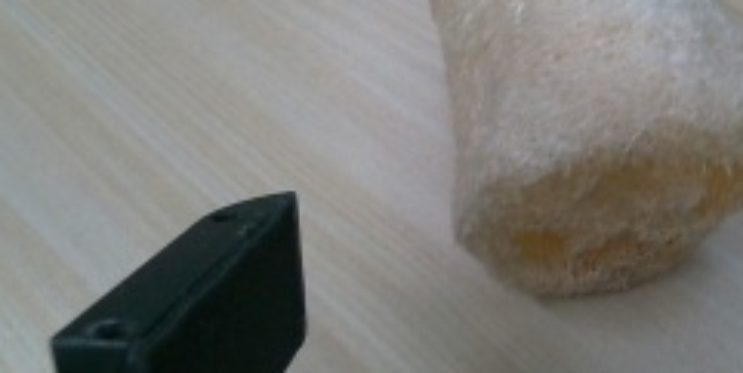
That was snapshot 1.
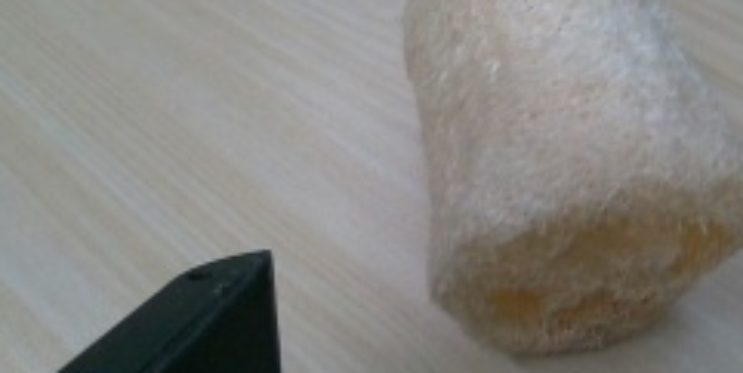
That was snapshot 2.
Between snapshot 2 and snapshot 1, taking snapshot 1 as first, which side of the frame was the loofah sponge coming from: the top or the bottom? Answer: The top
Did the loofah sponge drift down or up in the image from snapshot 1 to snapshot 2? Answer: Down
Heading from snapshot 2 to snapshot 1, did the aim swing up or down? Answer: Down
